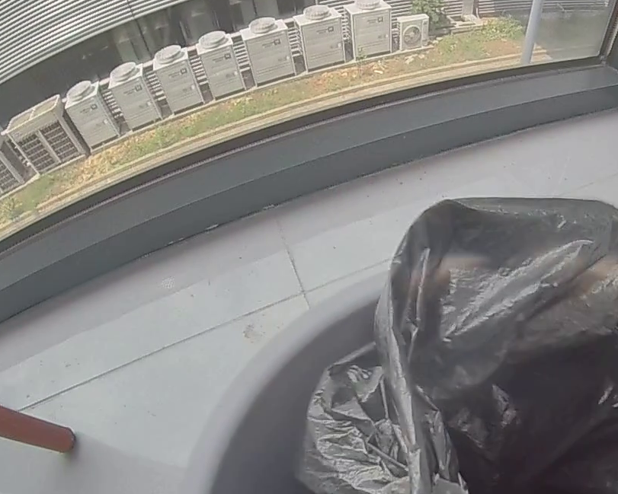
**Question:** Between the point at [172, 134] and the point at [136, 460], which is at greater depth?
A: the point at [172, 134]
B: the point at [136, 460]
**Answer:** A: the point at [172, 134]

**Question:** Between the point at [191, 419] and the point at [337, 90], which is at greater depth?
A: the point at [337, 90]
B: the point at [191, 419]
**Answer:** A: the point at [337, 90]

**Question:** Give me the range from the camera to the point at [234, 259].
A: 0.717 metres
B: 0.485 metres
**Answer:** B: 0.485 metres

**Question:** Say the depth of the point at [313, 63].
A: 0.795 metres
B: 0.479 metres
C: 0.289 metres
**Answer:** B: 0.479 metres

